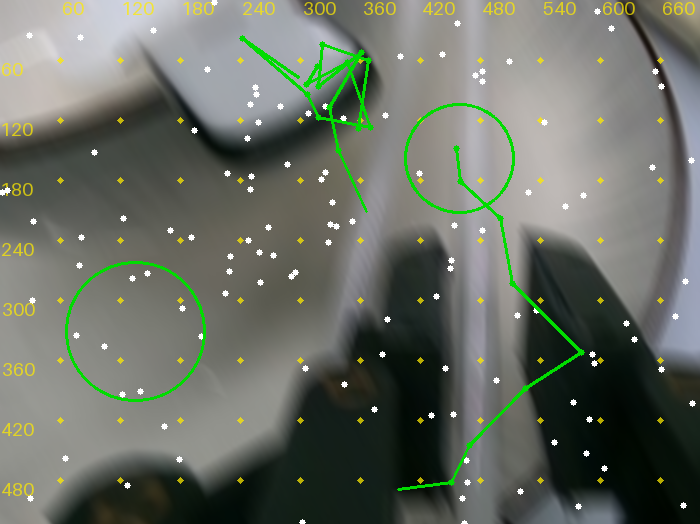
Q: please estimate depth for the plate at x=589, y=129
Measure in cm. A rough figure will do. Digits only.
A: 13
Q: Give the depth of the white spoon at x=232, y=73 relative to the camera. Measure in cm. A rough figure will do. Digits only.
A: 6
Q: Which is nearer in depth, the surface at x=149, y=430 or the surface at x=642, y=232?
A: surface at x=642, y=232
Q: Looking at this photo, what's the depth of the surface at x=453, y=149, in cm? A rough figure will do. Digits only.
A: 14
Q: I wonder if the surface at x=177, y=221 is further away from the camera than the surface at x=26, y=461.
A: No
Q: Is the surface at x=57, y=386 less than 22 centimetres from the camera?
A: Yes
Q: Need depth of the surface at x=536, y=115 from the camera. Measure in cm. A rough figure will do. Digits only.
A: 14
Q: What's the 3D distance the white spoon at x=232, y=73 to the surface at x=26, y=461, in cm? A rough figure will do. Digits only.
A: 10
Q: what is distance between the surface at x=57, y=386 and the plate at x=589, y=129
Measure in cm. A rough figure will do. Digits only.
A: 13
